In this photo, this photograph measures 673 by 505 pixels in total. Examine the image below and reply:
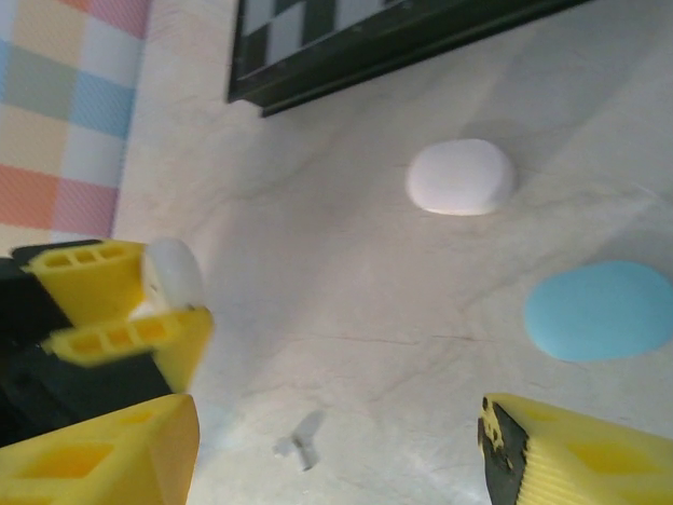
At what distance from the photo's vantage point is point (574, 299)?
0.618 ft

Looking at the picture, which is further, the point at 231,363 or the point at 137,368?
the point at 231,363

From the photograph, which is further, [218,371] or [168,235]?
[168,235]

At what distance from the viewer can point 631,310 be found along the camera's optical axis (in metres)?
0.173

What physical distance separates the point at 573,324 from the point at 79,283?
227mm

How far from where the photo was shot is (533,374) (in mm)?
221

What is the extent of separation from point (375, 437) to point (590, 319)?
0.161 meters

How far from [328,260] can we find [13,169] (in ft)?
1.902

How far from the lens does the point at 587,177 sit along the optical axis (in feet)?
0.701

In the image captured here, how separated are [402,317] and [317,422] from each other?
4.44 inches

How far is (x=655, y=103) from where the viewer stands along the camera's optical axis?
198 mm

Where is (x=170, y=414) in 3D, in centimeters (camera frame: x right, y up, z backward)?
(-3.1, -3.1, -7.9)

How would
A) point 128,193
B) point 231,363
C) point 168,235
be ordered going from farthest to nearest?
point 128,193, point 168,235, point 231,363

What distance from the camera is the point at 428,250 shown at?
10.73 inches

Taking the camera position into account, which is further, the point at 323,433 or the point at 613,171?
the point at 323,433

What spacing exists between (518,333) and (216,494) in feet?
1.101

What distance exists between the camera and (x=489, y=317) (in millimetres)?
240

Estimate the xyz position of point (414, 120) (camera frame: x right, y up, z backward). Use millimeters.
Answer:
(54, 91, -292)

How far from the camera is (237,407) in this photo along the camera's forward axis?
394 millimetres

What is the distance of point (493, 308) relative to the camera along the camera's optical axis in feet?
0.784

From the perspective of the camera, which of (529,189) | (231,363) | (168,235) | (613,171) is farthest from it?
(168,235)

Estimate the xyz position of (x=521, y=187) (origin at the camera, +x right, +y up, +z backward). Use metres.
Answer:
(0.103, 0.036, -0.236)

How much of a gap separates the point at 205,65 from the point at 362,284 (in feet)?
1.238
